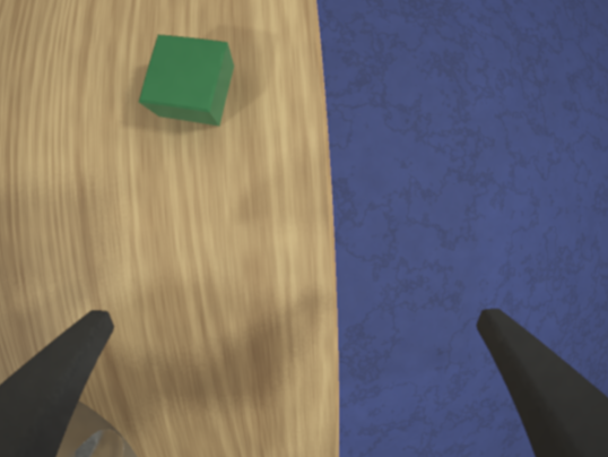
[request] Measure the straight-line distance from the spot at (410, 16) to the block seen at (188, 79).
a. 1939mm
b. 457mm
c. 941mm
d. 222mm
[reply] c.
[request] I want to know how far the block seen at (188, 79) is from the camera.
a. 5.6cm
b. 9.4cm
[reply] b.
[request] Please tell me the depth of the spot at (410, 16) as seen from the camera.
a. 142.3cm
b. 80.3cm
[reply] b.
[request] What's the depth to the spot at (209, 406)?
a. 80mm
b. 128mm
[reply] b.
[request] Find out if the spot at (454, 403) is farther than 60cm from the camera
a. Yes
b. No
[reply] a.
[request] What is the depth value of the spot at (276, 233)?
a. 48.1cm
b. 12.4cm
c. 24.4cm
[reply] b.
